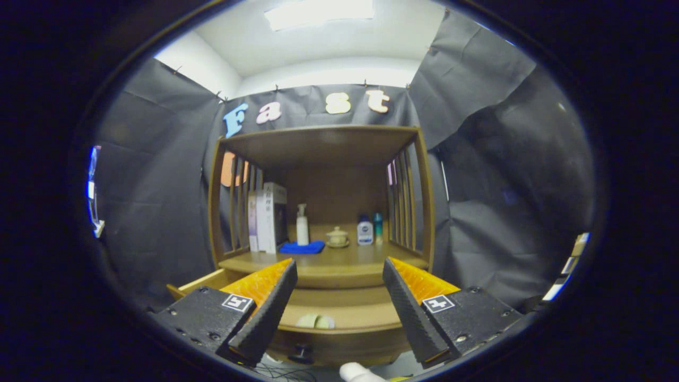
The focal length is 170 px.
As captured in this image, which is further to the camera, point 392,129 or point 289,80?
point 289,80

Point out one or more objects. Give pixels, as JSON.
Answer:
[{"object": "white ceiling", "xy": [339, 42]}, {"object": "bright light panel", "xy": [318, 13]}]

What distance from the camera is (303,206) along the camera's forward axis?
637 millimetres

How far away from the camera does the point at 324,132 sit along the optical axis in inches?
14.88

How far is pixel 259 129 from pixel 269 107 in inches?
9.67

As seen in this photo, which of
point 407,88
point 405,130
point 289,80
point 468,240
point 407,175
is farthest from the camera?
point 289,80

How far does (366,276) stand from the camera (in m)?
0.33

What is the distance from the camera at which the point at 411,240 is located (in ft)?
1.39

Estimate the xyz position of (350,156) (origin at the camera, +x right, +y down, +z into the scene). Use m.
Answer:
(0.020, -0.141, 0.555)

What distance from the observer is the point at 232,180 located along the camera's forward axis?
439mm

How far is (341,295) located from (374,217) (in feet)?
1.17

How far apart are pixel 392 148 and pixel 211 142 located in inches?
52.03

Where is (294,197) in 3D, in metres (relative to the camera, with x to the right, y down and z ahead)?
(-0.202, 0.018, 0.669)

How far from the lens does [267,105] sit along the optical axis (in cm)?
109.6

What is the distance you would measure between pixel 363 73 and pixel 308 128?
1554 mm

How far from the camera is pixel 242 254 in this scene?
16.86 inches

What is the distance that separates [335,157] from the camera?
22.18 inches

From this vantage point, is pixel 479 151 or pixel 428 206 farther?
pixel 479 151
